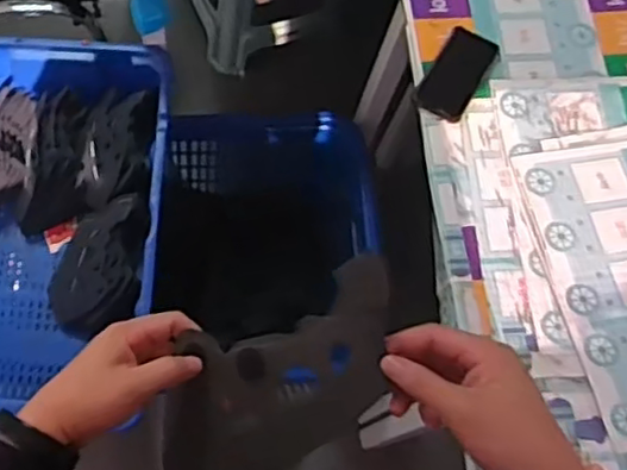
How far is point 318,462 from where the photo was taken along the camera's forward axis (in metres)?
1.68

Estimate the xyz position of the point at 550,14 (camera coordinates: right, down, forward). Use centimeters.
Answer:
(34.6, -33.2, 120.8)

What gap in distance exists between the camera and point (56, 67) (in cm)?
131.1

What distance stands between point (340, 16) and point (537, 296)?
3.969ft

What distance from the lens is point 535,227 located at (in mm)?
1066

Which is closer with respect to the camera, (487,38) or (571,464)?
(571,464)

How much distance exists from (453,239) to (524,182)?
0.13 meters

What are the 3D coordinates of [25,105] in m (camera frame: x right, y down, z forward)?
(-0.543, -0.246, 1.340)

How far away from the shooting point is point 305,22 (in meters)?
2.10

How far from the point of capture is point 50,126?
132.5 cm

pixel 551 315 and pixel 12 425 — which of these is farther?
pixel 551 315

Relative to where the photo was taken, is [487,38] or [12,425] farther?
[487,38]

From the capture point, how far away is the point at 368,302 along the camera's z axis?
54.7cm

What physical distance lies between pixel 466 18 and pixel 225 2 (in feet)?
2.71

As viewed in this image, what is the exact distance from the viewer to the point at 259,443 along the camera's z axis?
56.6 cm

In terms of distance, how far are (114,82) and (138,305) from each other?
0.44 metres

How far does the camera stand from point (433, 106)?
1.12 m

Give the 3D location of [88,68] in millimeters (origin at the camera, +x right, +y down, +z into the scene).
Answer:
(-411, -304, 1314)

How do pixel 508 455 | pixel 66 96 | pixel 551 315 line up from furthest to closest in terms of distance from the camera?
pixel 66 96
pixel 551 315
pixel 508 455

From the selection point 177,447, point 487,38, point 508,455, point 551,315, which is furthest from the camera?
point 487,38

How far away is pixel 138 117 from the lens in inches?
52.14

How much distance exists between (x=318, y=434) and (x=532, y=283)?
21.93 inches

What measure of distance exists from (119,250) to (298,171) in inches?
18.94
